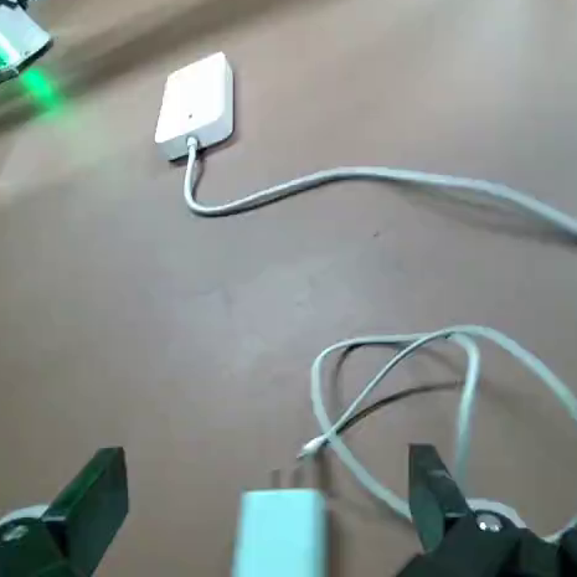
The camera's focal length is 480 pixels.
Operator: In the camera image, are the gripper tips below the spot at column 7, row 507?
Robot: no
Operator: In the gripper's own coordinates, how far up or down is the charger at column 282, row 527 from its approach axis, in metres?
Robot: down: 0.078 metres
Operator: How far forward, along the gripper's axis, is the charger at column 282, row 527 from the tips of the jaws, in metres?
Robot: 0.075 metres
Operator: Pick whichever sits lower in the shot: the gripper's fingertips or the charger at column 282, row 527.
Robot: the charger at column 282, row 527
